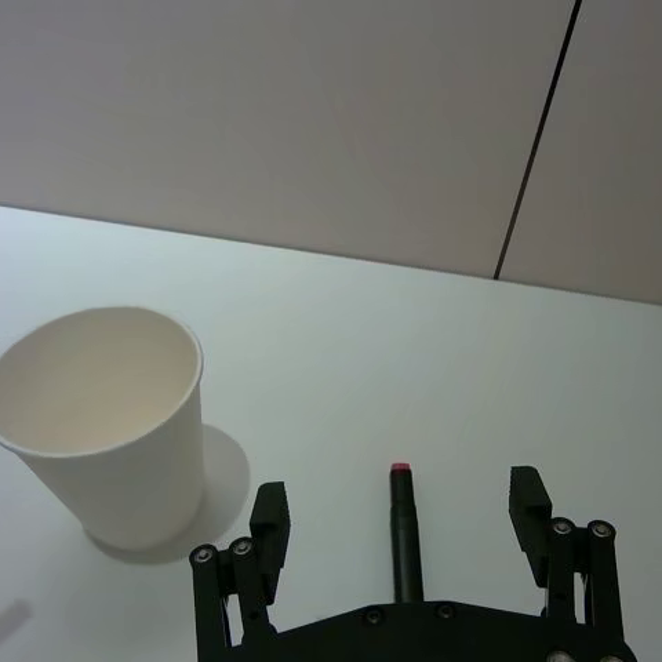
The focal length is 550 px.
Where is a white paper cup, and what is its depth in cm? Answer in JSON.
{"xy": [98, 419], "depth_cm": 28.6}
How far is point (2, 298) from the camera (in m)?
0.42
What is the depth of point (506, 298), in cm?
48.1
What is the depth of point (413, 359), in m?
0.42
